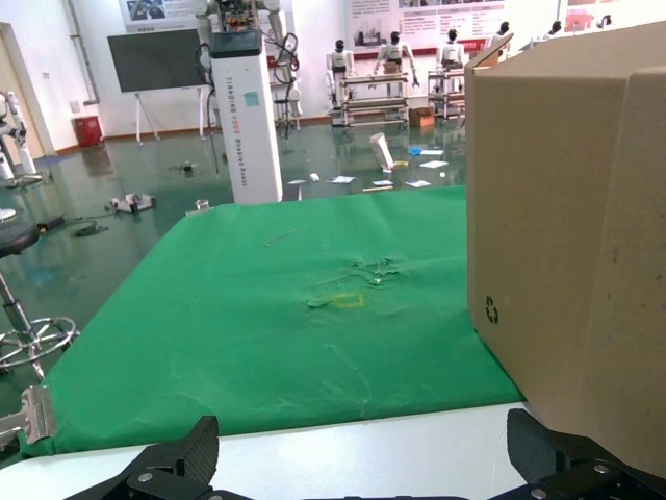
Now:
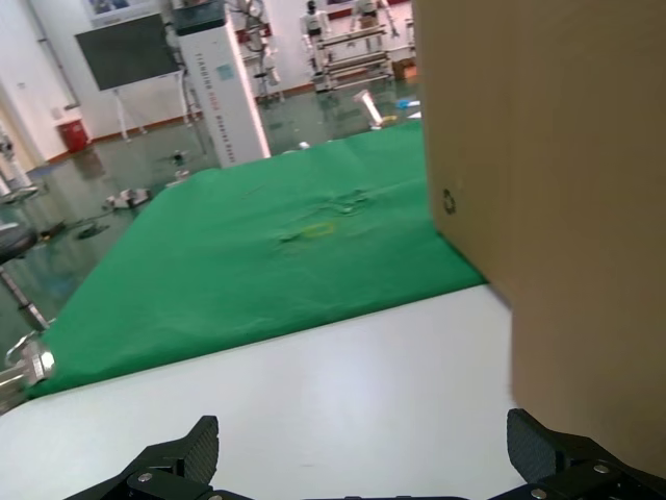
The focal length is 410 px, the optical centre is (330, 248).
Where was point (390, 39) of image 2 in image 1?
[411, 87]
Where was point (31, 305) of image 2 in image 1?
[17, 304]
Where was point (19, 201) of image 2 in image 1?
[21, 187]
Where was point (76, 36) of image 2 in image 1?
[108, 38]
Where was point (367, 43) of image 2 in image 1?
[388, 87]
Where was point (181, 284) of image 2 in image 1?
[200, 341]
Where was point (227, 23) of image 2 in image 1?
[261, 53]
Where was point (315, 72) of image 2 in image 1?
[334, 107]
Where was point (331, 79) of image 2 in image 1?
[348, 116]
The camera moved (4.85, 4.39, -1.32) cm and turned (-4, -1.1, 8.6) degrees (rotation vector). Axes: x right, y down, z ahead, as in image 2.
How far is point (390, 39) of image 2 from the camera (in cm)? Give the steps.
Match in image 1: (411, 87)
Lens distortion: small
Corrected for the turn = (411, 87) rotated by (4, 1.1, -8.6) degrees = (394, 41)
Disparity in x = 394 - 390 = 4 px, too small to triangulate
Depth by eye ≈ 530.9 cm
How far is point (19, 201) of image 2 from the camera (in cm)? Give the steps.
Match in image 1: (21, 187)
Lens distortion: small
Corrected for the turn = (21, 187) rotated by (4, 1.1, -8.6) degrees = (23, 205)
Disparity in x = 23 - 19 = 4 px, too small to triangulate
Depth by eye ≈ 404.4 cm
